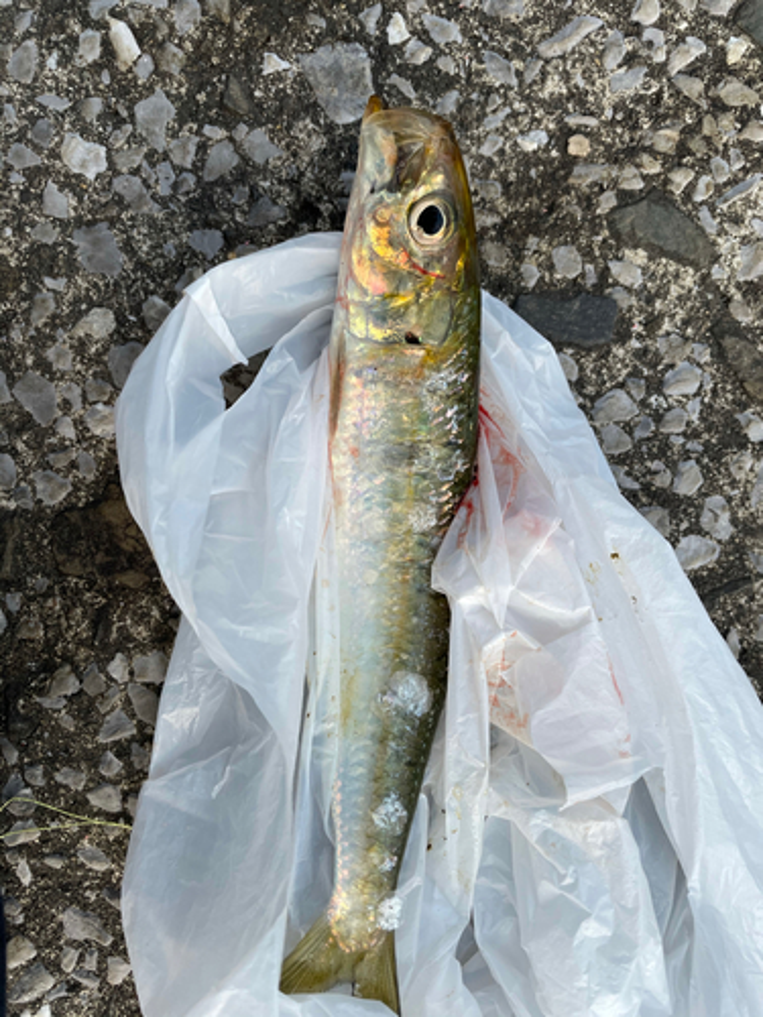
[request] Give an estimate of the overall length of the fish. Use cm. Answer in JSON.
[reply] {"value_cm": 19.3}
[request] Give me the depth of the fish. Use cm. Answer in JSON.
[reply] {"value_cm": 20.9}
